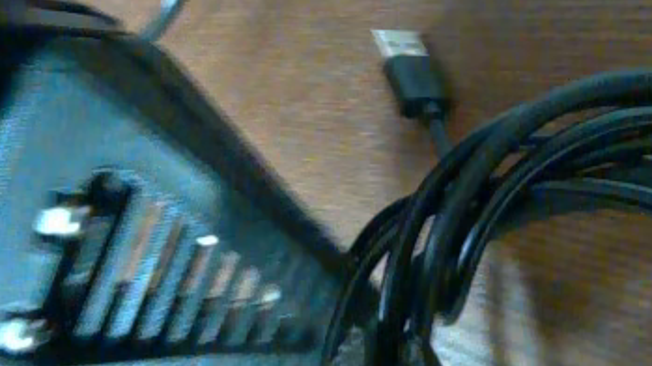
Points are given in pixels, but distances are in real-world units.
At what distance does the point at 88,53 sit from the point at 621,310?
10.5 cm

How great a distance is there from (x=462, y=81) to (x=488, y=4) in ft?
0.069

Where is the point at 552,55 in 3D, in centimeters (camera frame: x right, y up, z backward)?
(5.2, 2.9, -13.3)

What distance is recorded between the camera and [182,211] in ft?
0.340

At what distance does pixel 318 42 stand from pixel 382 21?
3.0 centimetres

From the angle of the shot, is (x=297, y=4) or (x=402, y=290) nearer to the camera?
(x=402, y=290)

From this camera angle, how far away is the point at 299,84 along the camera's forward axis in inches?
8.19

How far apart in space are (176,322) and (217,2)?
0.620 ft

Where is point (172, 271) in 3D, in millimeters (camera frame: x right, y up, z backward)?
(-25, -15, -107)

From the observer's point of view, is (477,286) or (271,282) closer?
(271,282)

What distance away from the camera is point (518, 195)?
0.350 ft

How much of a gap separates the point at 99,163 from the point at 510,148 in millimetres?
67

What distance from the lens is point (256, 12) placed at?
0.241m

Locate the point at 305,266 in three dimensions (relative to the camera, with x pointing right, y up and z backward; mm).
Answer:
(-3, -15, -112)

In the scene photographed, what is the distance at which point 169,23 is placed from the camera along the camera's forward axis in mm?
304

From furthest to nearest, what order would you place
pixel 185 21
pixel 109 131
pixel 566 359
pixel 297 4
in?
pixel 185 21 → pixel 297 4 → pixel 566 359 → pixel 109 131

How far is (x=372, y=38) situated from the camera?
7.19 inches

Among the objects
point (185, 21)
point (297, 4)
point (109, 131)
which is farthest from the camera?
point (185, 21)

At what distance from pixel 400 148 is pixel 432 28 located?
35 millimetres

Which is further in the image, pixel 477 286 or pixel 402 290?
pixel 477 286

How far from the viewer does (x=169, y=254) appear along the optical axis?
0.348ft

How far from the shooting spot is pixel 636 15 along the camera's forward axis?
0.119m

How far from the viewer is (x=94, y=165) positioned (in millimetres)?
97
